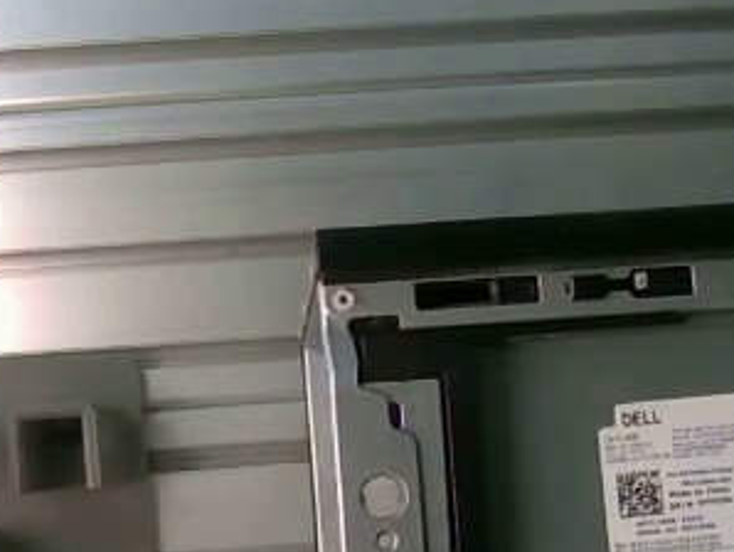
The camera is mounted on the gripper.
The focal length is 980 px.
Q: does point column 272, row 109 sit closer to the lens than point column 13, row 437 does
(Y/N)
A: N.
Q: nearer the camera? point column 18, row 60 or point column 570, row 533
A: Point column 570, row 533.
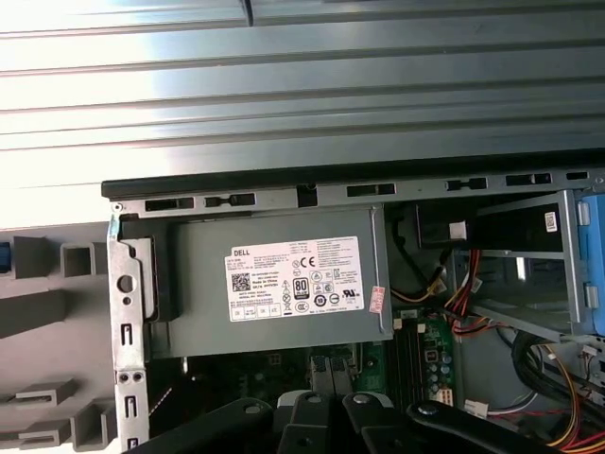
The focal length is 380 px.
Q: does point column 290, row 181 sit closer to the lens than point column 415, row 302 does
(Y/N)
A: Y.
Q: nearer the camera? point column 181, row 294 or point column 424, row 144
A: Point column 181, row 294.
